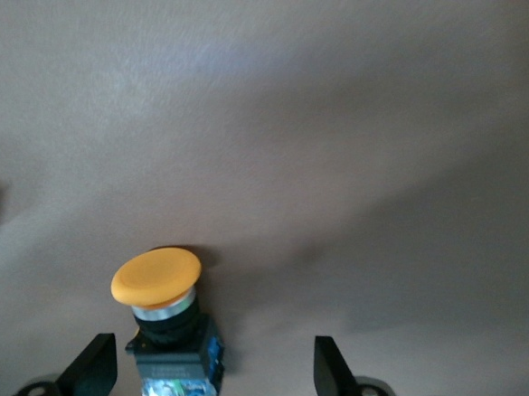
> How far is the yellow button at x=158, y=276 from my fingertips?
4.6 centimetres
